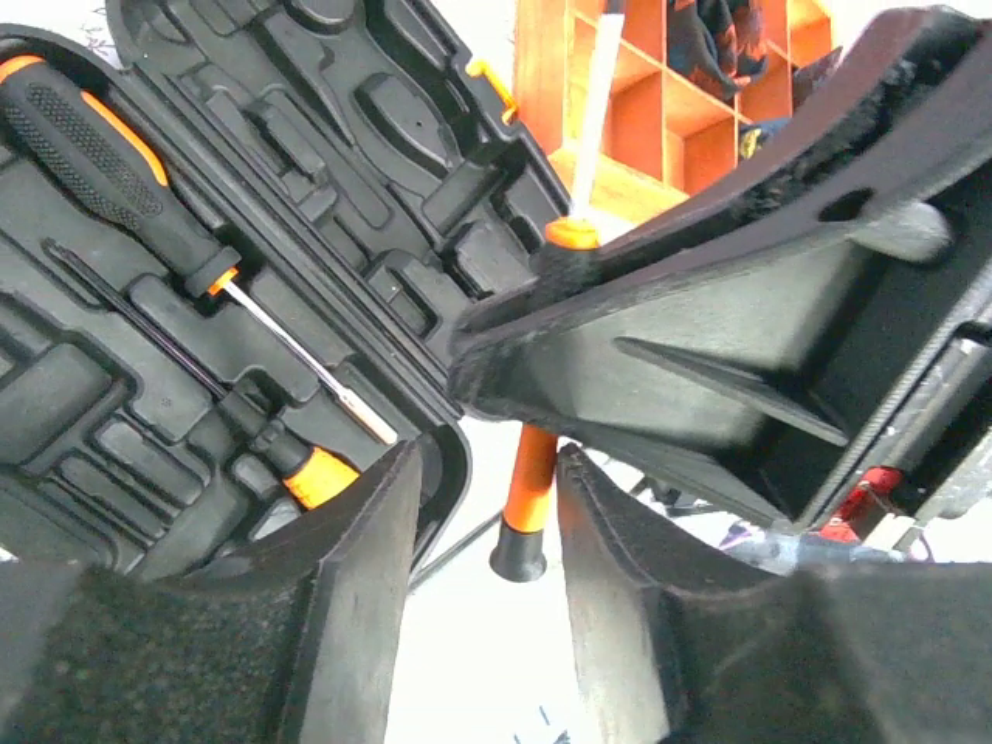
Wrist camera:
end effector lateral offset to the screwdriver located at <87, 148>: Left: 6 inches
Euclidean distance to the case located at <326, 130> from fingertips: 8 inches
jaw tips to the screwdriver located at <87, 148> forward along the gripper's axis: 5 inches
